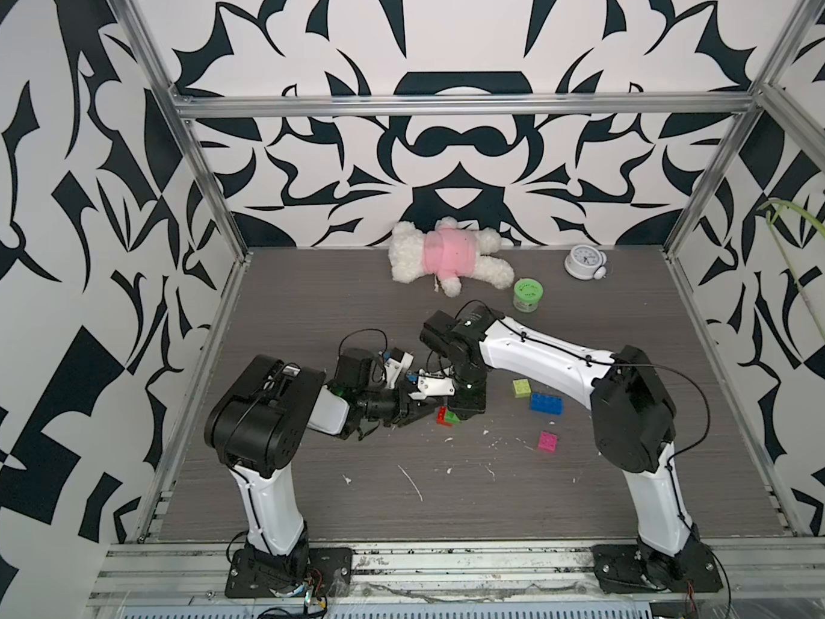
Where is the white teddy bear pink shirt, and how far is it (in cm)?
(454, 254), 109.7 cm
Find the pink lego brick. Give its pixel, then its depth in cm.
(547, 442), 87.9 cm
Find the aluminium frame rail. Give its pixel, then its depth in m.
(477, 100), 0.948 m
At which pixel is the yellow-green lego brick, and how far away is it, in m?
(521, 390), 0.956 m
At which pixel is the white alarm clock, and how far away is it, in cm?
(584, 261), 116.1 cm
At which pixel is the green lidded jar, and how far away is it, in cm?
(527, 292), 108.2 cm
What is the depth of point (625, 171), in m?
1.103
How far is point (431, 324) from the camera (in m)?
0.747
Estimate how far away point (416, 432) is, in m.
0.912
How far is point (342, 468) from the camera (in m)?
0.868
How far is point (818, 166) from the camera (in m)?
0.776
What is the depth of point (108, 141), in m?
0.791
